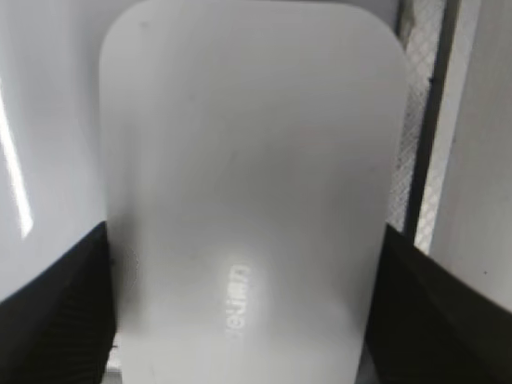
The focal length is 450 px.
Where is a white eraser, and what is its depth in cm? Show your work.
Pixel: (241, 179)
Edge pixels: (108, 193), (388, 193)
Apparent span = 388 − 108 = 280 px
Physical span ≈ 5.9 cm
Distance = focal length × physical span ÷ apparent span = 450 × 5.9 ÷ 280 = 9.5 cm
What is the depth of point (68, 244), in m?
0.149
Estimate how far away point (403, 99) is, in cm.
8.9
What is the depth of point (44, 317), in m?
0.075
